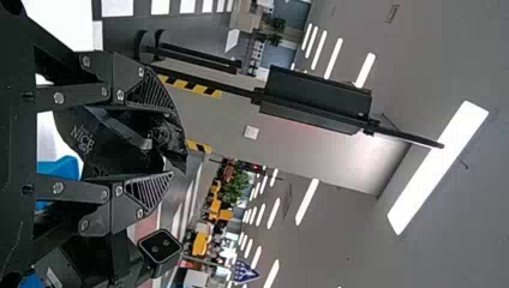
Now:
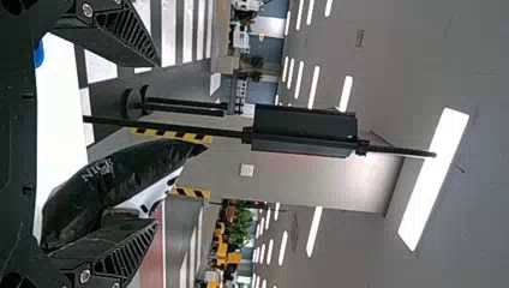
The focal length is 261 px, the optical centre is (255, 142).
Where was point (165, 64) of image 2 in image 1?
[183, 10]
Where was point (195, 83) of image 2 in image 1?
[211, 37]
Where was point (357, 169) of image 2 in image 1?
[361, 148]
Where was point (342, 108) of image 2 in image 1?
[359, 84]
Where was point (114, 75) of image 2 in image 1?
[130, 12]
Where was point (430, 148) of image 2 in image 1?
[439, 138]
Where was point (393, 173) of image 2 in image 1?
[396, 158]
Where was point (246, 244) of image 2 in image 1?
[239, 204]
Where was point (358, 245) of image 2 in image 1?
[346, 221]
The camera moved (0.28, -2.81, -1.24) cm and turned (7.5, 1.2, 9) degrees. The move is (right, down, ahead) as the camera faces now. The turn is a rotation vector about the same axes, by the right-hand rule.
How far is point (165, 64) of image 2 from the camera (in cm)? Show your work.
In image 1: (183, 10)
Lens distortion: small
Corrected for the turn = (183, 10) rotated by (-7.5, -1.2, -9) degrees = (165, 62)
Parallax in y = 62 − 64 = -2 px, too small to triangulate
Estimated depth ≈ 312.6 cm
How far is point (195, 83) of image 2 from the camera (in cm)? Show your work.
In image 1: (211, 37)
Lens distortion: small
Corrected for the turn = (211, 37) rotated by (-7.5, -1.2, -9) degrees = (195, 83)
Parallax in x = 195 − 195 = 0 px, too small to triangulate
Estimated depth ≈ 478.2 cm
